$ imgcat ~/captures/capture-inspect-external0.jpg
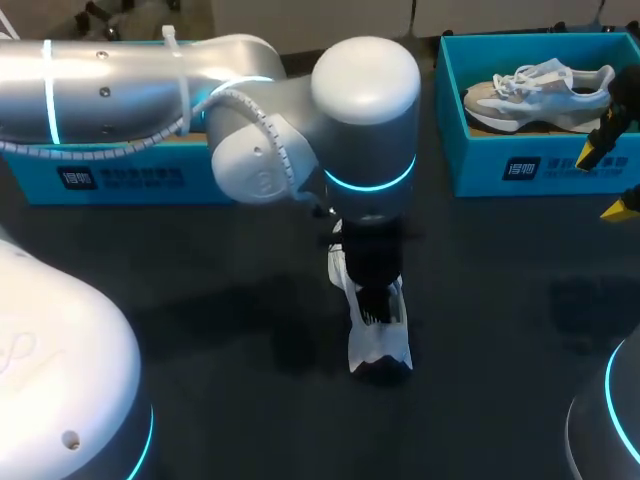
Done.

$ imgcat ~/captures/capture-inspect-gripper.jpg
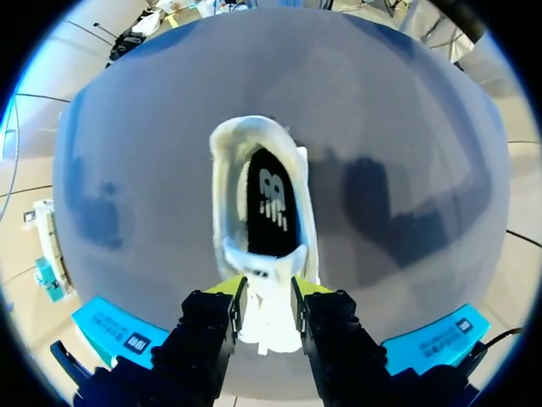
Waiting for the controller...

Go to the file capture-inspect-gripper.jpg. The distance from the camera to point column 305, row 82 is 7.4 in.
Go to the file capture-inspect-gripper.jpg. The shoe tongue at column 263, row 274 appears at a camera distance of 4.5 in.
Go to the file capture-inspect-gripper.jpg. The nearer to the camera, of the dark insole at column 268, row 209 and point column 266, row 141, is point column 266, row 141.
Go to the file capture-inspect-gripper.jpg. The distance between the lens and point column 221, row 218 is 5.4 in.
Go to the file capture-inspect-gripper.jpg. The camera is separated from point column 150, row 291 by 10.3 in.
